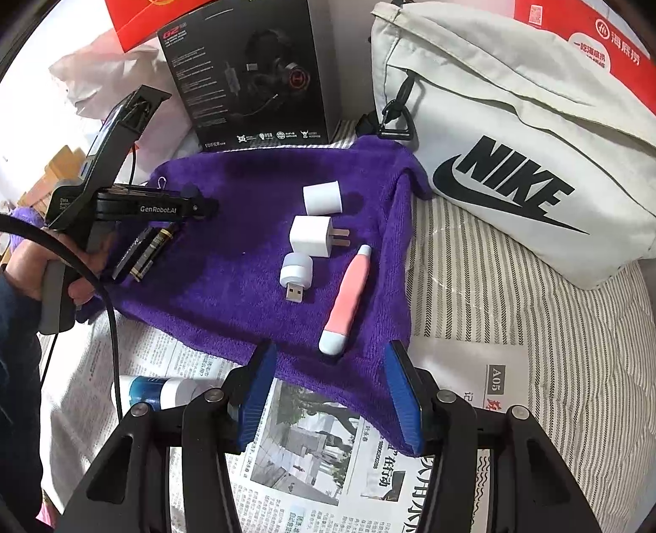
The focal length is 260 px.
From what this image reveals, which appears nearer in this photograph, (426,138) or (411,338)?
(411,338)

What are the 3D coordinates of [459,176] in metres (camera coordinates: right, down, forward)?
(0.111, -0.078, 0.192)

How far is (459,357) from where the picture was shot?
152mm

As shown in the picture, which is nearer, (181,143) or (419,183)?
(419,183)

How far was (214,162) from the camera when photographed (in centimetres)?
28.6

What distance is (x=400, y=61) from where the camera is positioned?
162 millimetres

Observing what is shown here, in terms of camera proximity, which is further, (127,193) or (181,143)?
(181,143)

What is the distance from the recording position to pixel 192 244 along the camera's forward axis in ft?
0.798

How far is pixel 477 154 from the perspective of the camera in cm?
16.5

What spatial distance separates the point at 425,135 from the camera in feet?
0.626

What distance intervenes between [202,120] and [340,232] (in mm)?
298

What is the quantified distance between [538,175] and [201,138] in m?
0.429

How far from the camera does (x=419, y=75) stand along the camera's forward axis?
0.533 feet

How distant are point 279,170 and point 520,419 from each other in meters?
0.287

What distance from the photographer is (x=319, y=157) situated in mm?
251

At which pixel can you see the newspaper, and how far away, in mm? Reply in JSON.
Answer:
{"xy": [494, 379], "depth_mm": 135}

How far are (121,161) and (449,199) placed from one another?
28.4 cm

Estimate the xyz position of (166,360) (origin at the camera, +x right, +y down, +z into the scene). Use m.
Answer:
(-0.139, 0.079, 0.181)

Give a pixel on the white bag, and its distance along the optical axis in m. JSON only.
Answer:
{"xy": [515, 160], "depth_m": 0.144}
